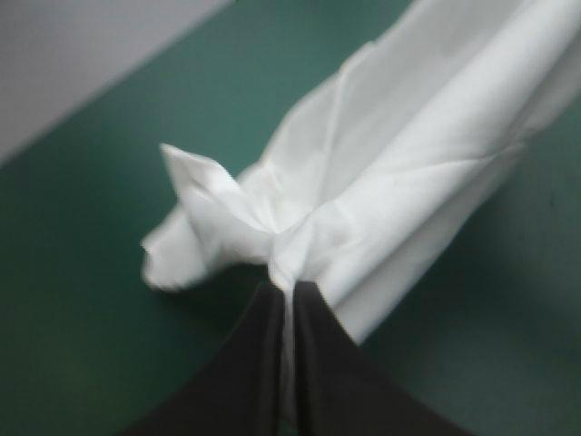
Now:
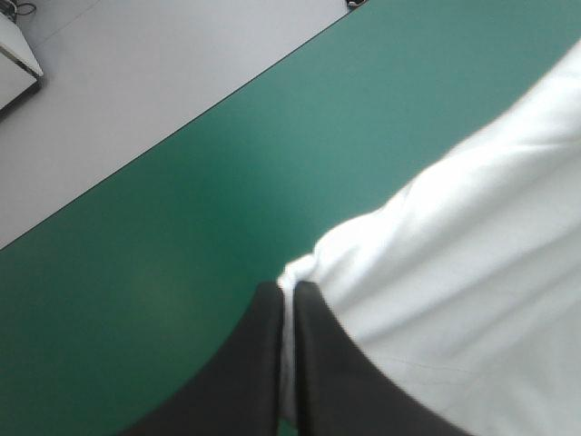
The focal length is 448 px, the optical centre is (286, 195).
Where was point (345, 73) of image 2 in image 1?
[209, 78]
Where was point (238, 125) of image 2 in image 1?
[123, 120]
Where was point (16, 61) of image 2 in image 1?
out of view
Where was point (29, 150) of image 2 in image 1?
out of view
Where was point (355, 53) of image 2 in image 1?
[217, 64]
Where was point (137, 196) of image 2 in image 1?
[32, 181]
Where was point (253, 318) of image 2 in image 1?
on the gripper
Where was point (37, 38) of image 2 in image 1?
out of view
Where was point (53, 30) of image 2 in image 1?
out of view
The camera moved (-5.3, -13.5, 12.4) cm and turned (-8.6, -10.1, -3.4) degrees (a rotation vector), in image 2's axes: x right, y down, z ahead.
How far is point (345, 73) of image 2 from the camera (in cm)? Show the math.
Match in image 1: (209, 78)
Lens distortion: small
Corrected for the turn = (209, 78) rotated by (8.6, 10.1, 3.4) degrees = (296, 2)
Shift in y = 2 - 73 = -71 px
Pixels from centre = 2 - 195 = -193 px
Depth = (focal length * move down - pixels from centre * move ahead) / shift = (448 * (-13.5) - (-193) * 12.4) / (-71) = (-6048 - (-2393.2)) / (-71) = -3654.8 / (-71) = 51.5 cm
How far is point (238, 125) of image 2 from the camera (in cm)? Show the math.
Match in image 1: (123, 120)
Lens distortion: small
Corrected for the turn = (123, 120) rotated by (8.6, 10.1, 3.4) degrees = (210, 46)
Shift in y = 46 - 125 = -79 px
Pixels from centre = 46 - 195 = -149 px
Depth = (focal length * move down - pixels from centre * move ahead) / shift = (448 * (-13.5) - (-149) * 12.4) / (-79) = (-6048 - (-1847.6)) / (-79) = -4200.4 / (-79) = 53.2 cm
